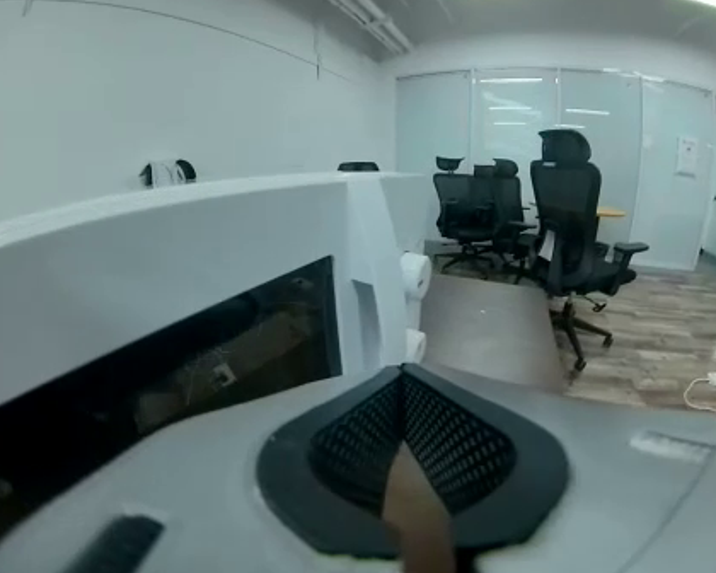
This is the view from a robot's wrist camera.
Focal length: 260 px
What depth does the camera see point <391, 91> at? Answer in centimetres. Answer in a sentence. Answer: The camera is separated from point <391, 91> by 293.9 centimetres.
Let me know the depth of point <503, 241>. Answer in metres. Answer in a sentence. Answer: The camera is separated from point <503, 241> by 1.997 metres.
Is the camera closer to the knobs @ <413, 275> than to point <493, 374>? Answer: Yes
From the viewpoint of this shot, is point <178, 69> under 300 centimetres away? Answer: Yes
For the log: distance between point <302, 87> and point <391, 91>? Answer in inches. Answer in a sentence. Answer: Measured in 3D, the distance from point <302, 87> to point <391, 91> is 63.1 inches.
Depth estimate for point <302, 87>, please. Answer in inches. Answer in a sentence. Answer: The camera sees point <302, 87> at a depth of 79.2 inches.
